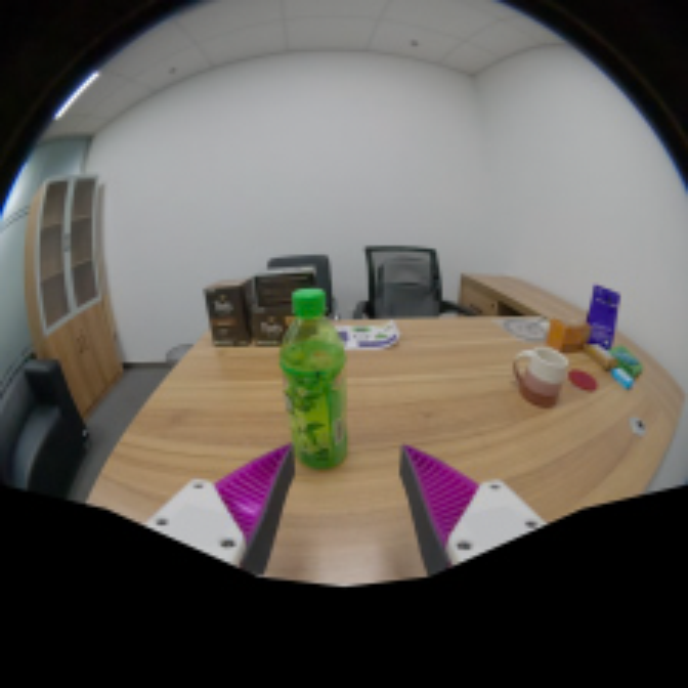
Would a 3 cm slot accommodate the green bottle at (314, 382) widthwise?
no
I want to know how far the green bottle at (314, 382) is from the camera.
24 cm
